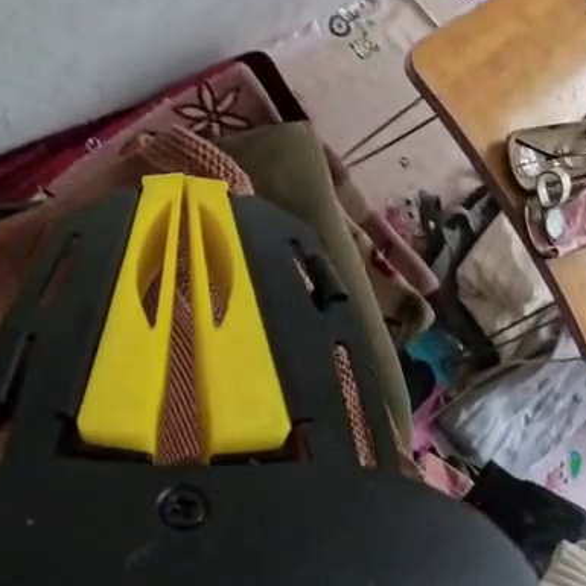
Question: What depth does the camera see pixel (102, 11) at (cm)? Tell me briefly.
Answer: Along the camera's viewing axis, pixel (102, 11) is 41.0 centimetres out.

Question: Guess how far pixel (133, 20) is from the lens. Give it in cm. Tell me briefly.
Answer: The scene depth at pixel (133, 20) is 46.6 centimetres.

Question: Does pixel (46, 171) fall at a range of less than 20 centimetres from the camera?
Answer: No.

Question: Quick one: pixel (271, 410) or pixel (219, 15), which is farther out from the camera? Use a full sentence.
Answer: In terms of distance to the camera, between pixel (219, 15) and pixel (271, 410) the larger belongs to pixel (219, 15).

